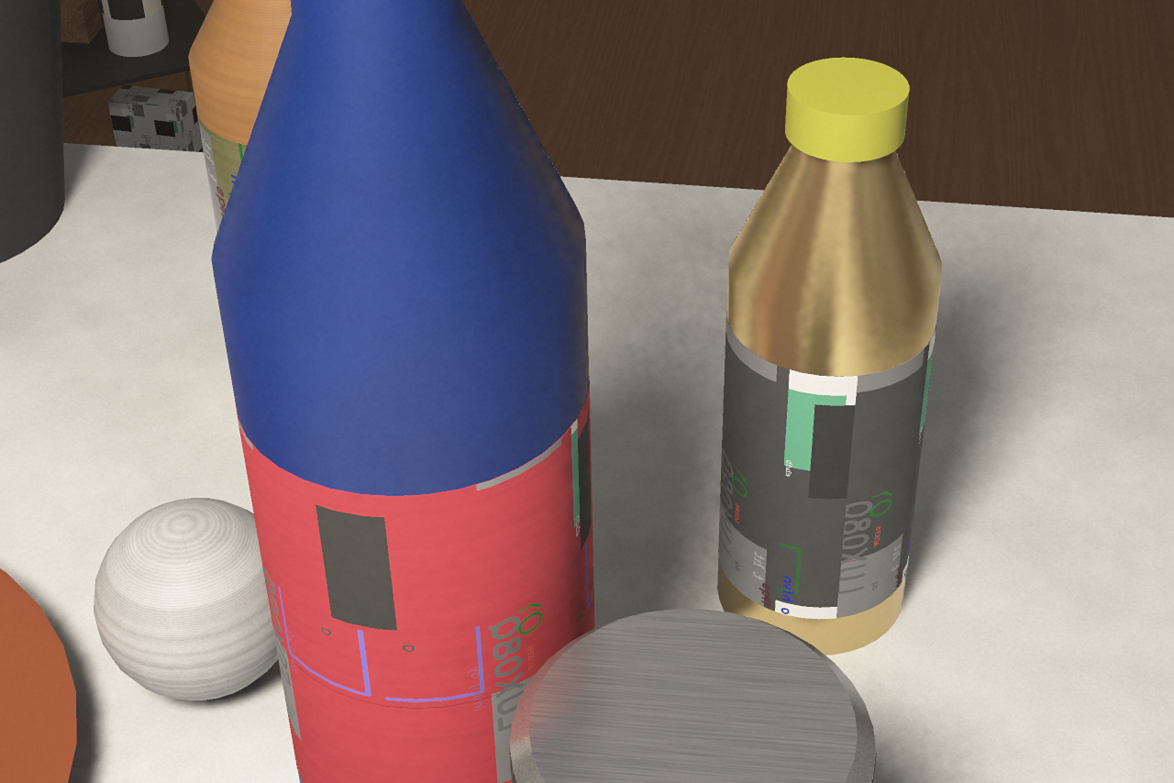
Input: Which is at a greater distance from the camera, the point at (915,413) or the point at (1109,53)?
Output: the point at (1109,53)
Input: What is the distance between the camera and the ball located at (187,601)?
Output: 0.493 meters
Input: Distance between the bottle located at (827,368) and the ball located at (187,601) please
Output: 0.181 meters
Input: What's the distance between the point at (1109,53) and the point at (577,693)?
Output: 2.182 meters
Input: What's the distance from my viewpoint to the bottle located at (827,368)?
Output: 0.475 meters
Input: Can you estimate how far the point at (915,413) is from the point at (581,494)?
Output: 0.133 meters
